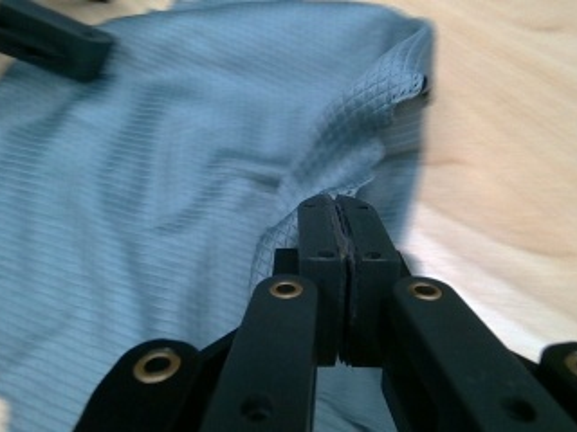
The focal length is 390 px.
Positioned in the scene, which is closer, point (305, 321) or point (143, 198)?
point (305, 321)

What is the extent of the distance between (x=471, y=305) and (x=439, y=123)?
0.075m

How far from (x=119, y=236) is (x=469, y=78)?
0.521 ft

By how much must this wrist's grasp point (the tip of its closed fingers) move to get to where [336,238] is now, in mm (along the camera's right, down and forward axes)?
(-2, -1, -26)

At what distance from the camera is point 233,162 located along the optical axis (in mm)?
153

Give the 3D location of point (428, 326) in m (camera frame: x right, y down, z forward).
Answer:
(0.022, 0.017, 0.061)

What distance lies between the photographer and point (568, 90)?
166 millimetres

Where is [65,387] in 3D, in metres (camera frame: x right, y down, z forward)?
(-0.068, 0.052, 0.120)

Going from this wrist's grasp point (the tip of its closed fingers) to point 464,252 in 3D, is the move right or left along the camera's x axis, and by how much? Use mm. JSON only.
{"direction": "right", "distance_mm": 49}

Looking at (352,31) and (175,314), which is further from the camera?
(352,31)

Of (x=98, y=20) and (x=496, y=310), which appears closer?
(x=496, y=310)

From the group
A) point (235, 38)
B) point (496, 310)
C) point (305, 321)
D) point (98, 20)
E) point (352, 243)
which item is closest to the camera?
point (305, 321)

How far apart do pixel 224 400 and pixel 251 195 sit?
0.333 ft

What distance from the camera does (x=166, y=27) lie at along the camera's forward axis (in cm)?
17.5

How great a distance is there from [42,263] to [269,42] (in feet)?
0.407

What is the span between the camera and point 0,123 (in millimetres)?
167

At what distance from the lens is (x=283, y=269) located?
8.4 cm

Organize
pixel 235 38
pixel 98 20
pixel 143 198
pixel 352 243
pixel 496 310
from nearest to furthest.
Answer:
pixel 352 243, pixel 496 310, pixel 143 198, pixel 235 38, pixel 98 20

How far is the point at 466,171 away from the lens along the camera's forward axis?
149 mm

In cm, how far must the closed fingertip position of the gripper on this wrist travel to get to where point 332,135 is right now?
3.8

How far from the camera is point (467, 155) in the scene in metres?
0.152

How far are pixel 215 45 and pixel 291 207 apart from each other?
8.7 centimetres

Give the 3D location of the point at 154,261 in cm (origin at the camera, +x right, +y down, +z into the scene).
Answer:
(-4.6, 1.6, 13.7)

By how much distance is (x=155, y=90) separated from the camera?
171mm

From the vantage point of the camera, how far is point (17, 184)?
0.153 m

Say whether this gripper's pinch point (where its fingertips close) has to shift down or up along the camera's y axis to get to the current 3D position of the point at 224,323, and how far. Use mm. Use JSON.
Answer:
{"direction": "down", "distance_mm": 27}

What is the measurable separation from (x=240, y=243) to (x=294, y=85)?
0.074 m
